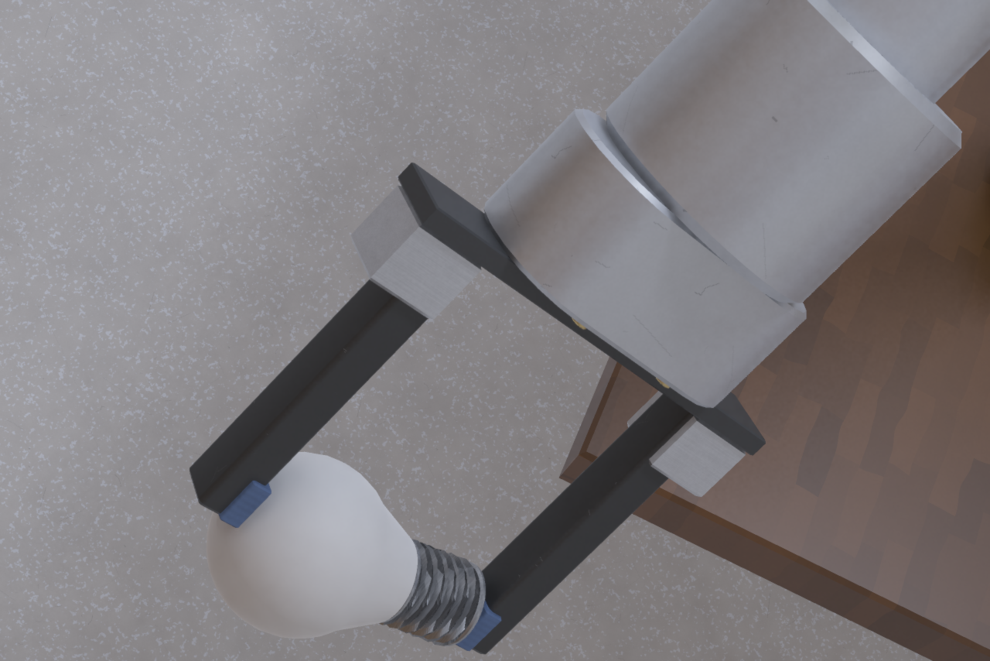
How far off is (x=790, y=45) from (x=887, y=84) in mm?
25

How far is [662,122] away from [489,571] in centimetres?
15.4

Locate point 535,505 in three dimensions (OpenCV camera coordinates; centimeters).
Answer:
(3.1, 13.2, 153.9)

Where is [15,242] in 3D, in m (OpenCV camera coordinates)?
(-0.355, -0.065, 1.515)

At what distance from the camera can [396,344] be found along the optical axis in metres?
0.515

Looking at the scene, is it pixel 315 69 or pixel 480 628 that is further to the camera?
pixel 315 69

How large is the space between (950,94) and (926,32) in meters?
0.407

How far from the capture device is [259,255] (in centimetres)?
156.2

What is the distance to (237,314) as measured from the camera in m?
1.538

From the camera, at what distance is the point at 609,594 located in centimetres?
152.6

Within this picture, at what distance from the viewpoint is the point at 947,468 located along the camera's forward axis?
0.813m

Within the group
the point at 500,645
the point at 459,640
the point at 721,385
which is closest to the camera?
the point at 721,385

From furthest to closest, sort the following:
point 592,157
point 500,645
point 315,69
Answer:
1. point 315,69
2. point 500,645
3. point 592,157

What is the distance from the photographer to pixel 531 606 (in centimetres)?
58.3

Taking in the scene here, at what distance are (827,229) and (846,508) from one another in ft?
1.028

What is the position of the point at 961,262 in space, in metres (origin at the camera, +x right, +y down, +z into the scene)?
(0.194, -0.028, 0.854)

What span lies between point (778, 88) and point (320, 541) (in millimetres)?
164

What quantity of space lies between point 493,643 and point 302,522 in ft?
0.281

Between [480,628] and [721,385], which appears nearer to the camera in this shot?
[721,385]

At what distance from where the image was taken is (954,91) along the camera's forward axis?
88.9cm

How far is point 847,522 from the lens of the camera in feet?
2.596

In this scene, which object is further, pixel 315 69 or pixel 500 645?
pixel 315 69

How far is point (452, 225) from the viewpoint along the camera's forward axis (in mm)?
495
